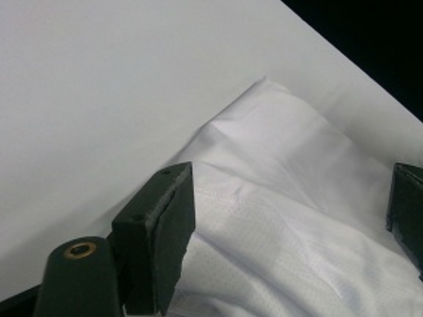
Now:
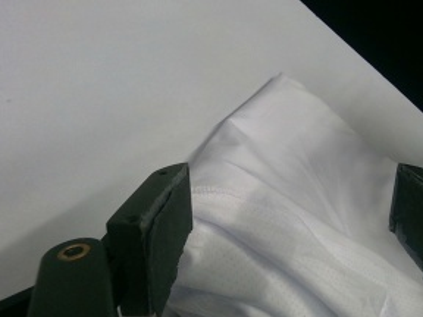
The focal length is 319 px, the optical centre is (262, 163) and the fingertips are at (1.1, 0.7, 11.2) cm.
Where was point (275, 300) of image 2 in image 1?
[259, 302]
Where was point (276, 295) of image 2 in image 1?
[260, 298]
